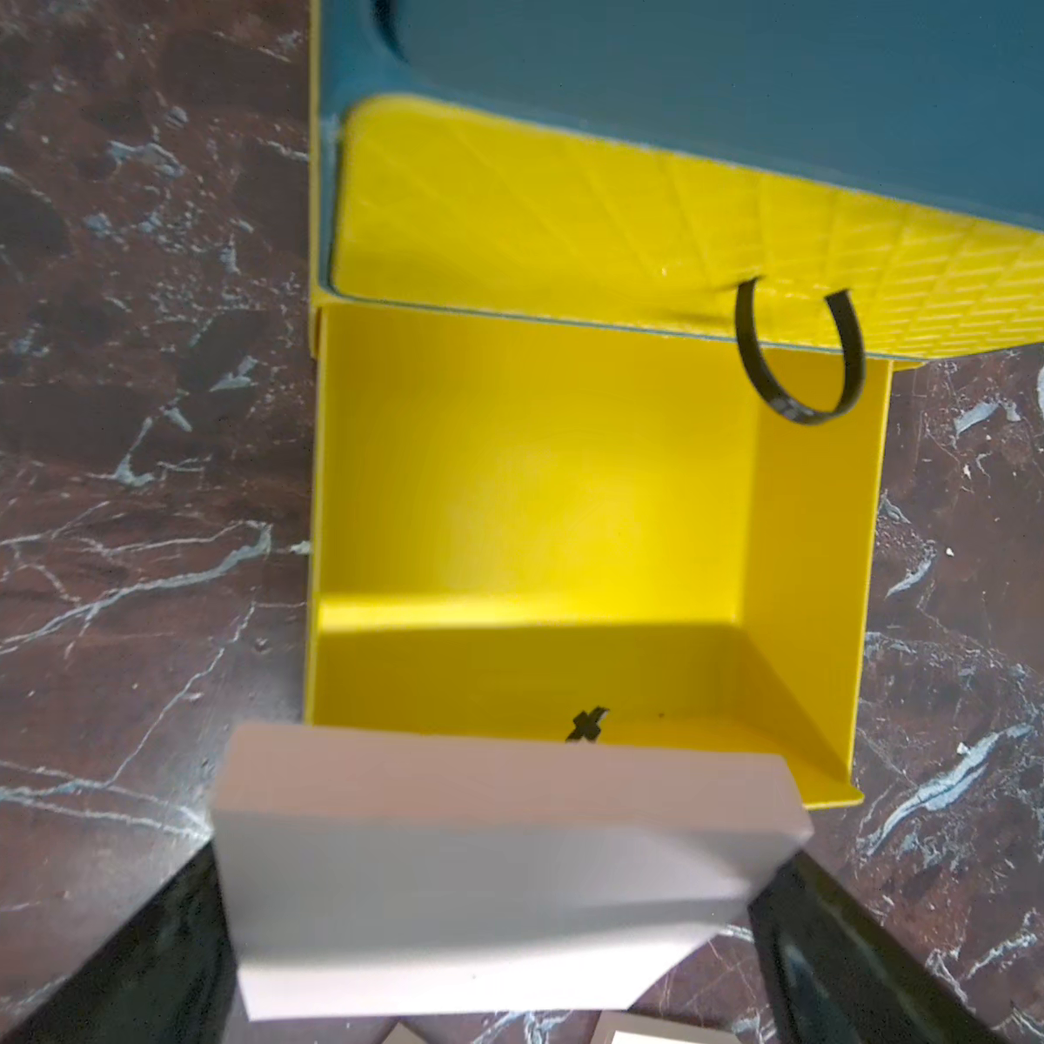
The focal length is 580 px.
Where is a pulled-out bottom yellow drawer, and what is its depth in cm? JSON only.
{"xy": [591, 538], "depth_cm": 23.2}
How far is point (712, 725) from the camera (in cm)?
24.6
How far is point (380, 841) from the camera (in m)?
0.071
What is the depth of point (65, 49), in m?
0.173
